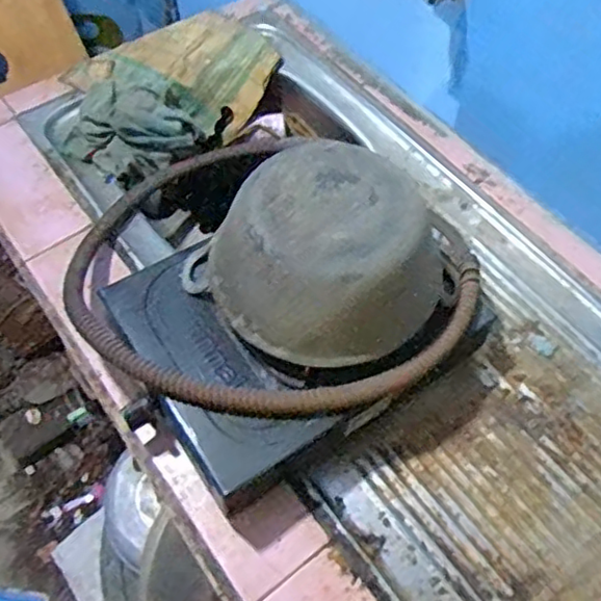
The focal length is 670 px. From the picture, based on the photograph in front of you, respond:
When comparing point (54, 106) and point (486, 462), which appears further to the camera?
point (54, 106)

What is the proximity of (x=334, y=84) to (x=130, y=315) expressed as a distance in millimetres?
547

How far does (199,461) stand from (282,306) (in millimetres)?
177

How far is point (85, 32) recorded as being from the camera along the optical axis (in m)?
1.59

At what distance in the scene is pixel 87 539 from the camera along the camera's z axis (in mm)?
1497

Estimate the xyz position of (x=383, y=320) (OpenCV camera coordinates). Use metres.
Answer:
(0.081, 0.019, 0.654)

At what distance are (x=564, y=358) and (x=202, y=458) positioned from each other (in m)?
0.45

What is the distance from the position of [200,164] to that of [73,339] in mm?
350

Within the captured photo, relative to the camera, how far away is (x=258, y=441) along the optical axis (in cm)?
65.4

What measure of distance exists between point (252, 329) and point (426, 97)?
0.52m

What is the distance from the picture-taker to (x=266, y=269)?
0.61 m

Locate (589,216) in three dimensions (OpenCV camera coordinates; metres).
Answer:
(0.387, -0.112, 0.876)

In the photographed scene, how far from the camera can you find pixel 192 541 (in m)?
0.70

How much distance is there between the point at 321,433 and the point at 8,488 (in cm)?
115.2

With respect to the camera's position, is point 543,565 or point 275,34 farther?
point 275,34

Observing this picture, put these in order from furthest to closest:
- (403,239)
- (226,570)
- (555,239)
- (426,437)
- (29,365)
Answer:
1. (29,365)
2. (555,239)
3. (426,437)
4. (226,570)
5. (403,239)

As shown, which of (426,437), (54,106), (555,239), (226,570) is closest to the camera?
(226,570)

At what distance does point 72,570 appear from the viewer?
1.48m

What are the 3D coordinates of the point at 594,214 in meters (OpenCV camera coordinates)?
(0.392, -0.114, 0.871)

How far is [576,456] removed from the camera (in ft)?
2.44

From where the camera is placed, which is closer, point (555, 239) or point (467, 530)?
point (467, 530)

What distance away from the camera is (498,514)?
71.3 centimetres

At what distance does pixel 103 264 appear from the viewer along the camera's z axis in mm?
851
